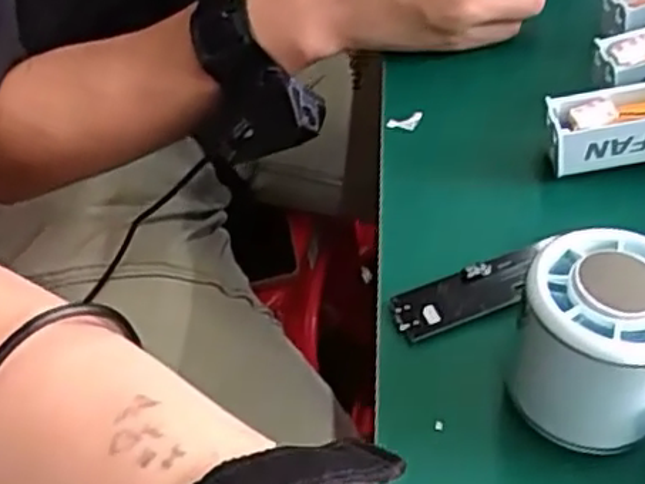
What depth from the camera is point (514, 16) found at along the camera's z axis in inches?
18.26

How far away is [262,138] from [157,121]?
0.065 m

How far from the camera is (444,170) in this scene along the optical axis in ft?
1.423

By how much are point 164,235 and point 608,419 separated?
39.5cm

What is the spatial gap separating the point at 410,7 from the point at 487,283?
0.529ft

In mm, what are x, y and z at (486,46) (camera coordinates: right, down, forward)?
(91, -109, 478)

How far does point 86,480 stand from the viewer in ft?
0.731

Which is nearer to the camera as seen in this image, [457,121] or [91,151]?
[457,121]

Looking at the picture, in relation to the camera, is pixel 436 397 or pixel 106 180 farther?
pixel 106 180

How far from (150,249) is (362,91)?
263mm

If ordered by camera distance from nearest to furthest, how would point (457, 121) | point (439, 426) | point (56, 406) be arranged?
1. point (56, 406)
2. point (439, 426)
3. point (457, 121)

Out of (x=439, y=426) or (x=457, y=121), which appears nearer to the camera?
(x=439, y=426)

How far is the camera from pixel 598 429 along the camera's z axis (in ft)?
0.957

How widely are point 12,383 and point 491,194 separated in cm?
25.7

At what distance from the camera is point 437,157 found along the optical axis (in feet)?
1.432

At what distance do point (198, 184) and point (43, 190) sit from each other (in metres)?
0.159

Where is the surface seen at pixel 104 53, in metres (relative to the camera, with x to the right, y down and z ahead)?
(-0.123, -0.107, 0.490)

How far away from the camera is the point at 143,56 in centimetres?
47.9

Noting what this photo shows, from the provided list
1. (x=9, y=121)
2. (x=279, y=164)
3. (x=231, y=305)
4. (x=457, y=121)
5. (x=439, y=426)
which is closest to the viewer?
(x=439, y=426)

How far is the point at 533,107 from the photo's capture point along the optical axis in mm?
416

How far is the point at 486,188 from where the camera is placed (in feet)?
1.379

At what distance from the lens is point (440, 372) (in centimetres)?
33.8

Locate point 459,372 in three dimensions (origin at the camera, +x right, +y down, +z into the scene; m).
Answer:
(0.054, 0.051, 0.336)
